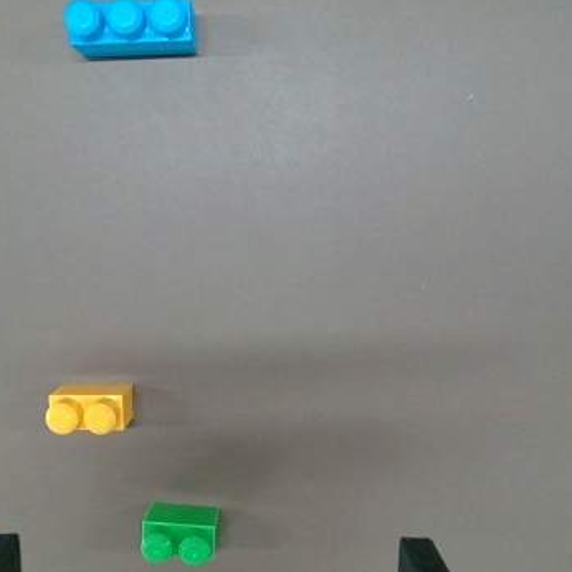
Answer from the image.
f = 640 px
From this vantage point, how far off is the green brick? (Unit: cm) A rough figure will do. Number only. 54
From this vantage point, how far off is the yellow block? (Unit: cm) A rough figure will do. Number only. 52
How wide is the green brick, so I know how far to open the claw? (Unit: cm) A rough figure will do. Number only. 6
